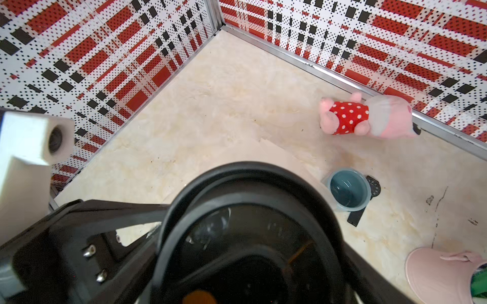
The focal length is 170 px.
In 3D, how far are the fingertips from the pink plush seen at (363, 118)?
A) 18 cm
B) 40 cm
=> B
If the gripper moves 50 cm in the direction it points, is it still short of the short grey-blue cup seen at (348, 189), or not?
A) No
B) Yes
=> A
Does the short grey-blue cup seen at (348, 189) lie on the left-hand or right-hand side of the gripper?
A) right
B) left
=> A
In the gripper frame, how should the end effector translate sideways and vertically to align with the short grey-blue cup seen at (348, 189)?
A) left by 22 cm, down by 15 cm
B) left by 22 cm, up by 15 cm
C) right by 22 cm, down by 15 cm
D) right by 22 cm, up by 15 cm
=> C
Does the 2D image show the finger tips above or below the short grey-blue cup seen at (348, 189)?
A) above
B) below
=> B
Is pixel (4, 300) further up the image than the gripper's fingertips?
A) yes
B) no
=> B
